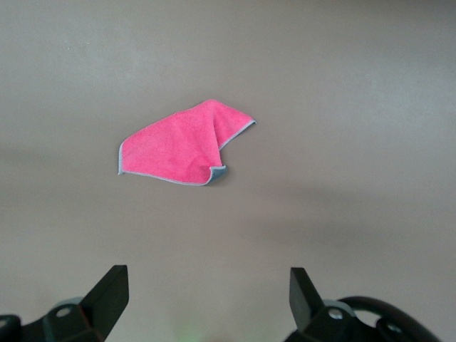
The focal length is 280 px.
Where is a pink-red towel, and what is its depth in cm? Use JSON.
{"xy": [176, 149], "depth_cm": 55.7}
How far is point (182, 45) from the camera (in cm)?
52.4
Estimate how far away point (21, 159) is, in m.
0.57
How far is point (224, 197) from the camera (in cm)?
58.6
